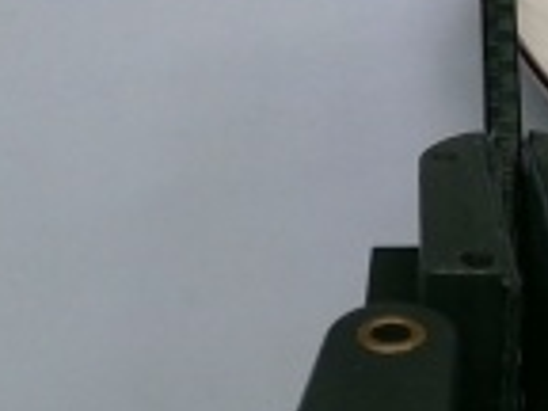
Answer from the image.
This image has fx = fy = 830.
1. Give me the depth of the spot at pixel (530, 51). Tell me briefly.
Around 198 millimetres.
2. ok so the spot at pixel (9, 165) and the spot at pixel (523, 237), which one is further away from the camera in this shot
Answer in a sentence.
The more distant is the spot at pixel (9, 165).
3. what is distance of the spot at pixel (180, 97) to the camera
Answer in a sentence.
The camera is 239 millimetres from the spot at pixel (180, 97).
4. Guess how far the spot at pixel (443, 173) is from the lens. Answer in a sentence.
I'd estimate 92 millimetres.
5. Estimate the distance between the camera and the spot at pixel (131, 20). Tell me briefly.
Approximately 258 millimetres.
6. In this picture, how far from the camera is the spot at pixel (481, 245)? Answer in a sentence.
It's 78 millimetres away.
